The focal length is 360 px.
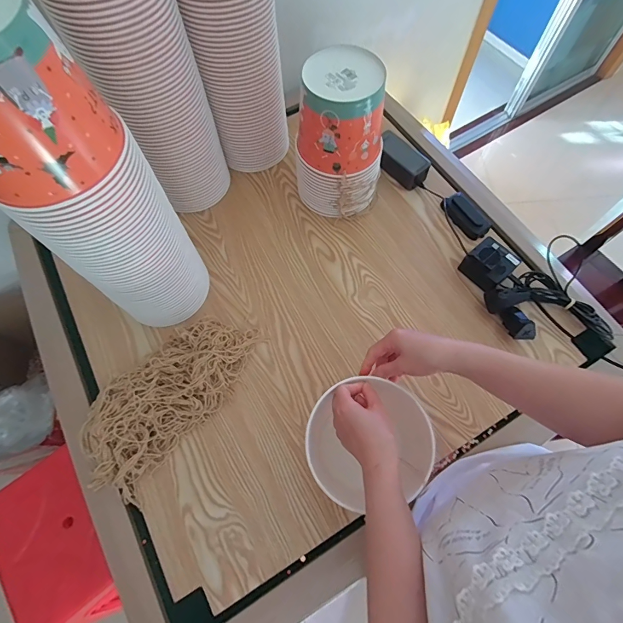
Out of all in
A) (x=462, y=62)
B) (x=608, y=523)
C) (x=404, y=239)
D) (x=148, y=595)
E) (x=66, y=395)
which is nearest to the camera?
(x=608, y=523)

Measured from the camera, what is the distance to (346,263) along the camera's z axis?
717 mm

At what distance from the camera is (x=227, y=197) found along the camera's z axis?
0.79 metres

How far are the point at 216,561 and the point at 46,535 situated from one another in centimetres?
41.0

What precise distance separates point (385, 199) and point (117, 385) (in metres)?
0.62

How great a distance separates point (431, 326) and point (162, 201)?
48.9 cm

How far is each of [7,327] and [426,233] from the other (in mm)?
1170

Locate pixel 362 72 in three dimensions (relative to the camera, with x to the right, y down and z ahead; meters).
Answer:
(0.079, -0.373, 0.567)

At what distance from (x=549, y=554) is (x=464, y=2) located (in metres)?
1.53

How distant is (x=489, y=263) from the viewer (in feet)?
2.11

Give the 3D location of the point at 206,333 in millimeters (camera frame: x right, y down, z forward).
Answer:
(-180, 37, 623)

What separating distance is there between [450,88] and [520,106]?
79.4 centimetres

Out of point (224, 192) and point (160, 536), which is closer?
point (160, 536)

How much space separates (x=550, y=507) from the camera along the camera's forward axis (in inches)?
11.30

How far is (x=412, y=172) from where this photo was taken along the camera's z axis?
2.441 feet

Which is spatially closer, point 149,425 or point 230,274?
point 149,425

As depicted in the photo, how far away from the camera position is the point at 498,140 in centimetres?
182.3

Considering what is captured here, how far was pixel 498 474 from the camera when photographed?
0.41 meters

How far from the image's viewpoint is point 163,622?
19.96 inches

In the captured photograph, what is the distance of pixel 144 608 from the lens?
513 millimetres

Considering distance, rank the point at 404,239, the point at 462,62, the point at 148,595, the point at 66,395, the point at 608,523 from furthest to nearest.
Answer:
the point at 462,62 > the point at 404,239 > the point at 66,395 > the point at 148,595 > the point at 608,523

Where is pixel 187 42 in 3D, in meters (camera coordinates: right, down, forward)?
(-0.193, -0.420, 0.568)

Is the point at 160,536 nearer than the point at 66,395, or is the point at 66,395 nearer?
the point at 160,536
